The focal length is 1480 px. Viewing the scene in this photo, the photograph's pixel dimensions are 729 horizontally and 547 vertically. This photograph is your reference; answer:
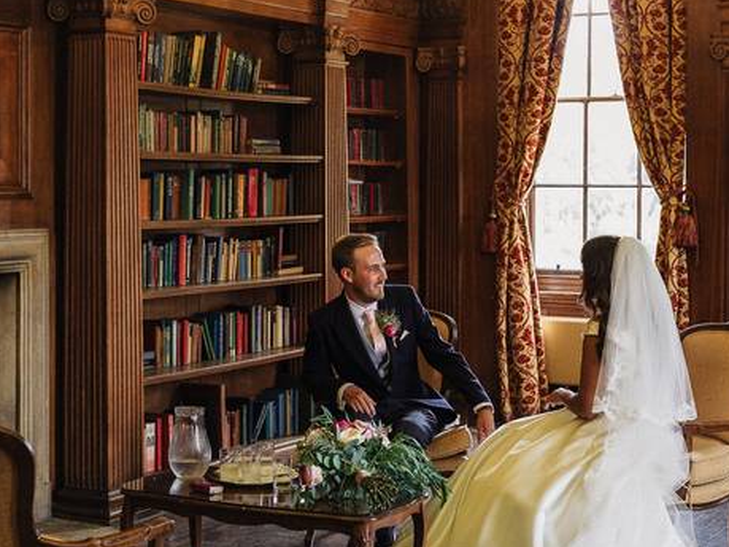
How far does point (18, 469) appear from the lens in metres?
3.95

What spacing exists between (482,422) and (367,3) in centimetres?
414

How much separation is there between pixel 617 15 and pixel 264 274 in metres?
3.16

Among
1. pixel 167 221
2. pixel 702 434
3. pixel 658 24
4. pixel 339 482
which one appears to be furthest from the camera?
pixel 658 24

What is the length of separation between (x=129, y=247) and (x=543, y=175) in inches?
165

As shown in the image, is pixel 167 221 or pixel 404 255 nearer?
pixel 167 221

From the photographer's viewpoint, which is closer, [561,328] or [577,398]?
[577,398]

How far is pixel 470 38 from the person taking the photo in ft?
34.1

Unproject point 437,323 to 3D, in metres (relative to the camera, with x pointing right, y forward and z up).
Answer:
(0.37, 7.58, -0.26)

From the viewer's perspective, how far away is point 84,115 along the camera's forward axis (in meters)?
7.20

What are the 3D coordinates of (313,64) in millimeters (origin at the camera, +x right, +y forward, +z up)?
(-303, 8879, 1244)

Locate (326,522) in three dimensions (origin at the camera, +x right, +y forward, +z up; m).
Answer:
(-0.13, 5.04, -0.85)

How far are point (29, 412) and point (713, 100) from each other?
4962 millimetres

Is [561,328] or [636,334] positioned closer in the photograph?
[636,334]

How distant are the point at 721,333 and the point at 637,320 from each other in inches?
47.2

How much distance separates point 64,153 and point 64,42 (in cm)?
54

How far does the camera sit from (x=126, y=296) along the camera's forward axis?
289 inches

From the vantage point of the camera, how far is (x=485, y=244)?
10273mm

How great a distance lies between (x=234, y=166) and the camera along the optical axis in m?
8.59

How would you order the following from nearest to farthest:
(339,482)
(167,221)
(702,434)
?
(339,482), (702,434), (167,221)

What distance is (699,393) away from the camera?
6681 mm

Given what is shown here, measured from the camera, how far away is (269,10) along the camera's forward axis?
8.40 m

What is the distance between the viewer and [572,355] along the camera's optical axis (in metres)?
10.4
